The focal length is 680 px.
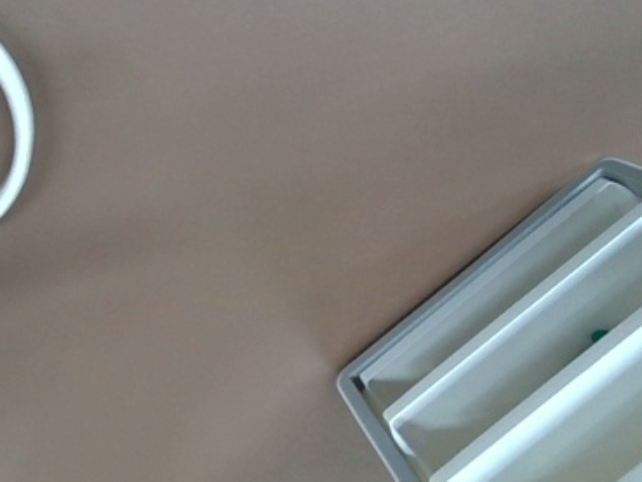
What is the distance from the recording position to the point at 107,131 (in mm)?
424

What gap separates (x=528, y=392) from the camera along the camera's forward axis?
1.689ft

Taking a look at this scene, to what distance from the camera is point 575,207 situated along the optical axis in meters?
0.545

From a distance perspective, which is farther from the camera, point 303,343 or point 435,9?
point 303,343

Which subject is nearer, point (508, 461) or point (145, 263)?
point (508, 461)

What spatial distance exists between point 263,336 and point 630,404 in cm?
25.5

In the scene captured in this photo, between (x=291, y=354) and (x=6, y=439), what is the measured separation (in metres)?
0.232

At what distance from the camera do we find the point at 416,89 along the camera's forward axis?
485 millimetres

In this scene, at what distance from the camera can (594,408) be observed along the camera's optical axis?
17.18 inches

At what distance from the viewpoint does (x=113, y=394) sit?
0.506 m

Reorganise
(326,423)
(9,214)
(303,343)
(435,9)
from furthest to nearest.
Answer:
(326,423) > (303,343) > (435,9) > (9,214)

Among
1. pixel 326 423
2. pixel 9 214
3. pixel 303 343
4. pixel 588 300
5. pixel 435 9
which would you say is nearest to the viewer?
pixel 9 214

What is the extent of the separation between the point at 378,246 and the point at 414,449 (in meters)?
0.153

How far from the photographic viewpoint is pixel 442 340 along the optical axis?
0.553 metres

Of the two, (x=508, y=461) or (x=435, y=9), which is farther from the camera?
(x=435, y=9)

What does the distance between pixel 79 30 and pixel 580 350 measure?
412 mm

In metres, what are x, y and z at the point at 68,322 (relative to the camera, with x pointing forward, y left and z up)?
(0.469, 0.182, -0.059)

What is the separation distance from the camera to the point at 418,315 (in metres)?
0.551

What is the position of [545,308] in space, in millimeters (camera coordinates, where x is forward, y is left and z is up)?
(484, -153, -47)

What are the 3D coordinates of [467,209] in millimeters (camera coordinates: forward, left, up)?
(542, -112, 24)

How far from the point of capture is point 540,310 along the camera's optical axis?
483mm

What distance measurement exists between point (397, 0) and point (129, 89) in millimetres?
186

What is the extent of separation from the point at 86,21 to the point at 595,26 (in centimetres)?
36.0
